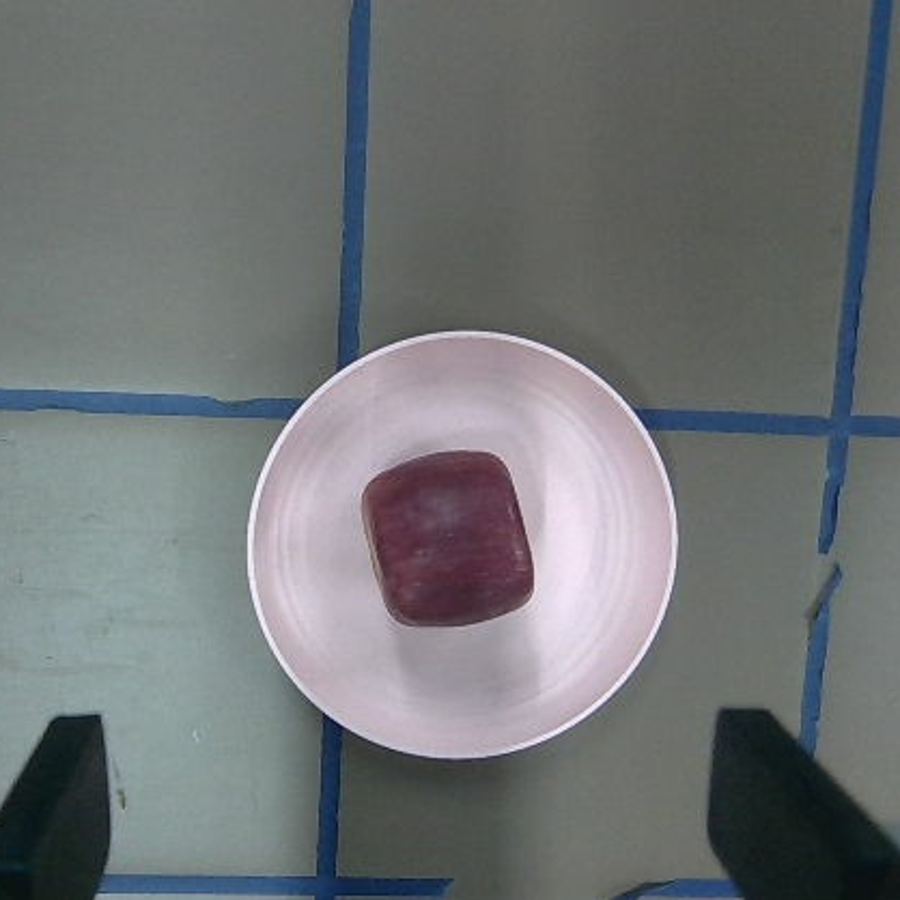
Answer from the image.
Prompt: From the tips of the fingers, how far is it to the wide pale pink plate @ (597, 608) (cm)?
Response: From the fingertips, the distance to the wide pale pink plate comes to 33.6cm.

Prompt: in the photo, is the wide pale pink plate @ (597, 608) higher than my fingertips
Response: Yes.

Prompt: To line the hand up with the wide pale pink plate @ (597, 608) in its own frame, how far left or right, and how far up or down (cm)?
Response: The alignment correction needed for the wide pale pink plate @ (597, 608) in the gripper's frame is 10.6cm to the right and 7.9cm down.

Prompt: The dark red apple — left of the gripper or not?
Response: No.

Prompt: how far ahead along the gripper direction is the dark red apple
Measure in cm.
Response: Depth-wise, along the approach, the dark red apple lies in front of the fingers by 23.7cm.

